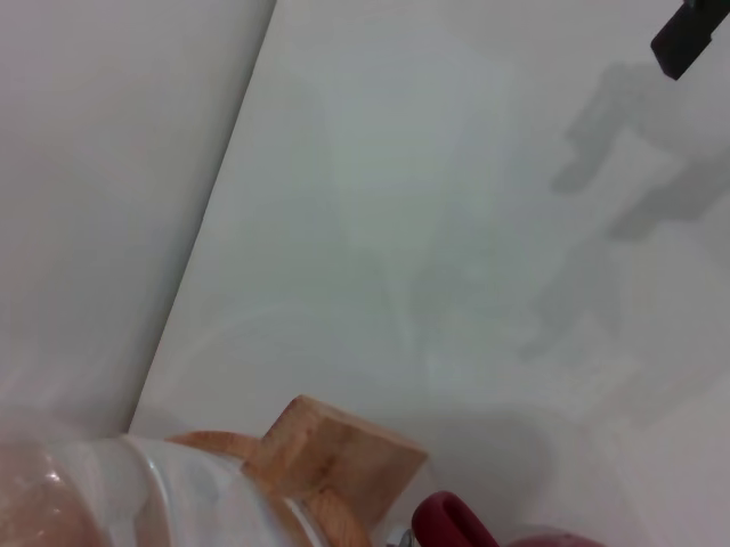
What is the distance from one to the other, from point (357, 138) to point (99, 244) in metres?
0.160

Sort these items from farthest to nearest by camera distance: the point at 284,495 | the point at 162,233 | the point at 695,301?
the point at 162,233 > the point at 695,301 > the point at 284,495

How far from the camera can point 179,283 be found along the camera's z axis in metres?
0.442

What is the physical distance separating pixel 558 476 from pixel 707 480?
0.199 ft

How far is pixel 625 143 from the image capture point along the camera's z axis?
0.354 m

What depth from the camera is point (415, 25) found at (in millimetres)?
425

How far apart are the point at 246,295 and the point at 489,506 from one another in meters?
0.179

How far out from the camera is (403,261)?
14.93 inches

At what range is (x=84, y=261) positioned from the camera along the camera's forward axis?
387 mm

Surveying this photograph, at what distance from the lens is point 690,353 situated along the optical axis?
312mm

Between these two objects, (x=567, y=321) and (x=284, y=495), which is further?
(x=567, y=321)

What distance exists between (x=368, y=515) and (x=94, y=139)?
247 millimetres

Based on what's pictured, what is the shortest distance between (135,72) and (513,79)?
0.706 feet

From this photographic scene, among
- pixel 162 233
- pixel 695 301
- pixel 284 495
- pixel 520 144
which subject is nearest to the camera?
pixel 284 495

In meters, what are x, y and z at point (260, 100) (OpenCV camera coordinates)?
(-0.063, -0.114, 0.451)

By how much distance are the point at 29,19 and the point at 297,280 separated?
188mm

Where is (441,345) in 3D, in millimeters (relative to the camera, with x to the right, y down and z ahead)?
(43, 36, 356)

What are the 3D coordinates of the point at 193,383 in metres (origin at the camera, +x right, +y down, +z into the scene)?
(-0.095, 0.062, 0.401)

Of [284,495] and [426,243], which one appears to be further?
[426,243]

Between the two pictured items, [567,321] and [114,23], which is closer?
[567,321]

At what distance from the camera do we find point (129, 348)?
0.418 metres

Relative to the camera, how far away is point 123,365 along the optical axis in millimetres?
415

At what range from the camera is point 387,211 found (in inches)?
15.44
